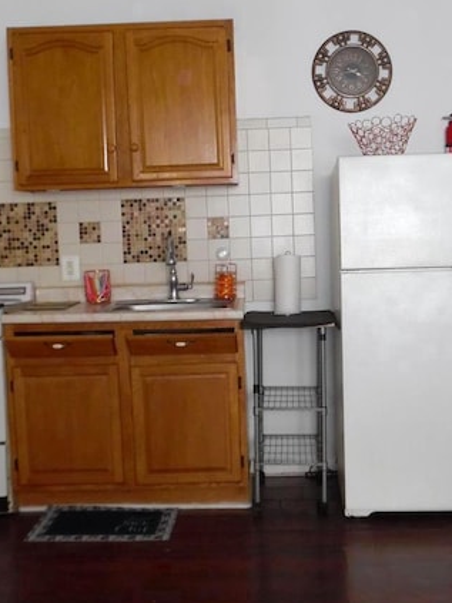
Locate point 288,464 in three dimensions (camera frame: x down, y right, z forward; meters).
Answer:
(0.82, 0.32, 3.89)

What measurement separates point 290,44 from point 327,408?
5.88 feet

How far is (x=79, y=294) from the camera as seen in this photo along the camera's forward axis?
12.8 feet

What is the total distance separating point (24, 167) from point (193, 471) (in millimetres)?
1588

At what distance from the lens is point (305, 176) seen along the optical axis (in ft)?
12.5

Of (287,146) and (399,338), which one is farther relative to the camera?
(287,146)

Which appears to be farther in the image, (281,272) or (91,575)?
(281,272)

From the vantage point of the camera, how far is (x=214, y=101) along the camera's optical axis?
351cm

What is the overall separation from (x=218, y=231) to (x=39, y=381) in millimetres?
1138

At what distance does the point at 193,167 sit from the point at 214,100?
0.32m

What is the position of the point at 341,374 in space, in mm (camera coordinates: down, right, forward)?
(310, 494, 3281)

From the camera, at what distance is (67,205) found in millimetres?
3875

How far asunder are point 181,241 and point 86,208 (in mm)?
505

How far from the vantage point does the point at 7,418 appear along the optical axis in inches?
136

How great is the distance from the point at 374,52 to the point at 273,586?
8.22 ft

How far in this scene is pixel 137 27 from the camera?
3513 millimetres

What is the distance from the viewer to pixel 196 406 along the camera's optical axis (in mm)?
3411

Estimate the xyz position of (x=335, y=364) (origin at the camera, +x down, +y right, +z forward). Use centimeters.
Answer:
(30, 53, 372)

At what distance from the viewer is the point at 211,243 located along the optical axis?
152 inches

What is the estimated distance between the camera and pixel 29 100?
3.55 metres
